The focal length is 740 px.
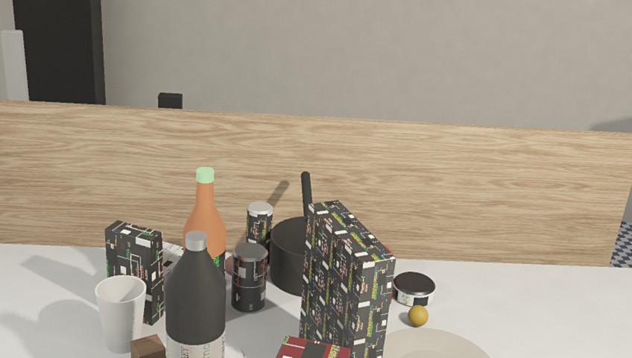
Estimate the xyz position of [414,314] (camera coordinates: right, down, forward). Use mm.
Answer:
(184, 254, 1390)

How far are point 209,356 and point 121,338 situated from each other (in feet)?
0.801

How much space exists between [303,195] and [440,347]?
1.564 feet

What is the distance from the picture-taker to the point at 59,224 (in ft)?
5.995

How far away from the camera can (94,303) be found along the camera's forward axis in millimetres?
1401

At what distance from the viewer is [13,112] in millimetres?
1699

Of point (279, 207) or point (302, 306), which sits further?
point (279, 207)

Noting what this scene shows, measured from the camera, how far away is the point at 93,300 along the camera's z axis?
140.9cm

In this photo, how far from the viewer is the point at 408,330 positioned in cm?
136.7

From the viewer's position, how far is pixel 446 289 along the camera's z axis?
5.030ft

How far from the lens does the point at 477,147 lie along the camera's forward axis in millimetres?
1792

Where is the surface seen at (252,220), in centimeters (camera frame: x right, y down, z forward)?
(-13.0, 8.4, 150.8)

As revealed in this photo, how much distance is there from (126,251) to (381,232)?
2.501 feet

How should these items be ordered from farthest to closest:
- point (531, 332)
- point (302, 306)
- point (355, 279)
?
point (531, 332) → point (302, 306) → point (355, 279)

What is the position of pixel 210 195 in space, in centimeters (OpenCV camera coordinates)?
(-18.1, 2.9, 127.1)

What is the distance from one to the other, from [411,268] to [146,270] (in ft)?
1.929

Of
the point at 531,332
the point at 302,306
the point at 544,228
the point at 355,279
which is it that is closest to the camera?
the point at 355,279

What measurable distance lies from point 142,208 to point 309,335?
706mm

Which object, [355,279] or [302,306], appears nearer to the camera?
[355,279]

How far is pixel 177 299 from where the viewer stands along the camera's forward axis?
3.406 feet

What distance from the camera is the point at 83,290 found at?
1.436 meters

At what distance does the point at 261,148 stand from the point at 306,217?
268 millimetres

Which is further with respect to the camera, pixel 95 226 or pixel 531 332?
pixel 95 226
